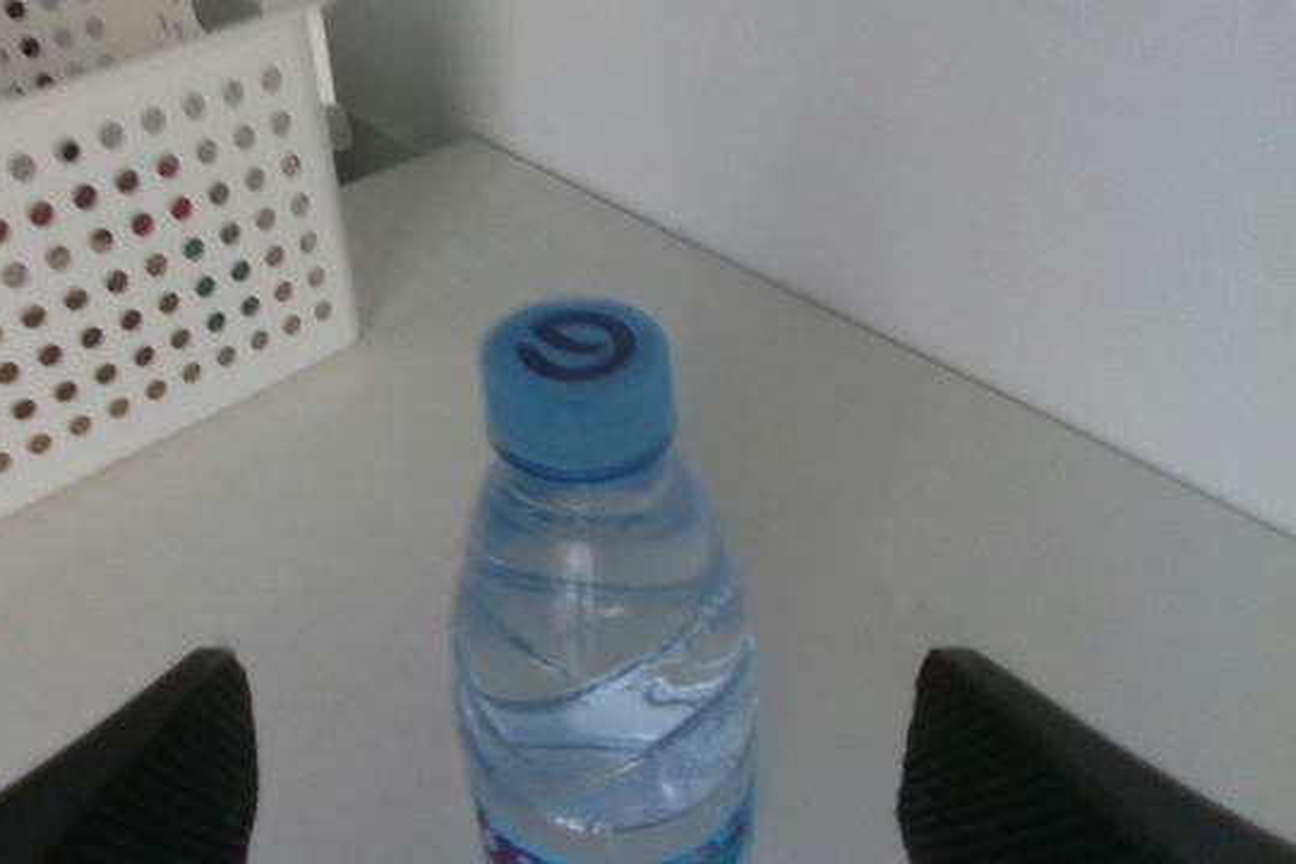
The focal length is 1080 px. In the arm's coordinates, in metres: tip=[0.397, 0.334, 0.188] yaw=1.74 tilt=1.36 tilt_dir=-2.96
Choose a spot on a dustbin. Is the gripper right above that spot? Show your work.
Dustbin: pixel (27, 289)
Going straight down, the gripper lands: below the picture
Offset right in the picture ~ -0.179 m
Offset up in the picture ~ 0.249 m
Picture right, in the arm's axes = (cos(yaw), sin(yaw)) = (cos(1.74), sin(1.74)) = (-0.168, 0.986)
Picture up, in the arm's axes = (-sin(yaw), cos(yaw)) = (-0.986, -0.168)
Move = offset right * picture right + offset up * picture up = -0.179 * (-0.168, 0.986) + 0.249 * (-0.986, -0.168) = (-0.215, -0.218) m
Target = tip + move = (0.397, 0.334) + (-0.215, -0.218) = (0.182, 0.116) m
Length of the move = sqrt((-0.215)**2 + (-0.218)**2) = 0.306 m
Lined up (within 0.02 m)? 0.306 >= 0.02, so no
